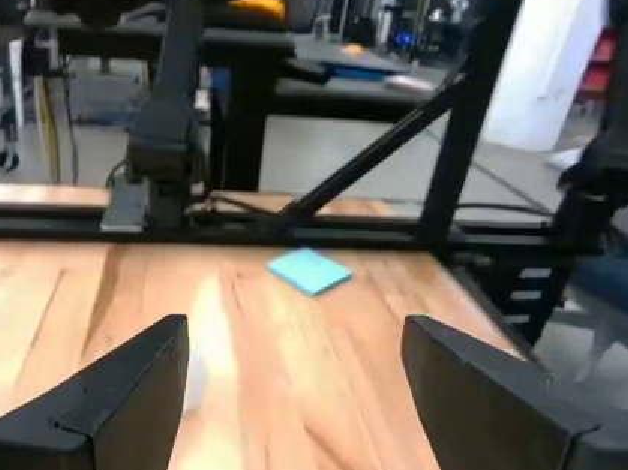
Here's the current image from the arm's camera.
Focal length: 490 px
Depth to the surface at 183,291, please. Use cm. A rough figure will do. 52 centimetres
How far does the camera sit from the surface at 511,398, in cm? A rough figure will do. 7 centimetres
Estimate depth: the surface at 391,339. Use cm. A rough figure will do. 51 centimetres
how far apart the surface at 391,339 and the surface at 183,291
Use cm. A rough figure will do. 23 centimetres
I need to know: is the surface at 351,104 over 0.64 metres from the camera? Yep
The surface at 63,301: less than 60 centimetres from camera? Yep
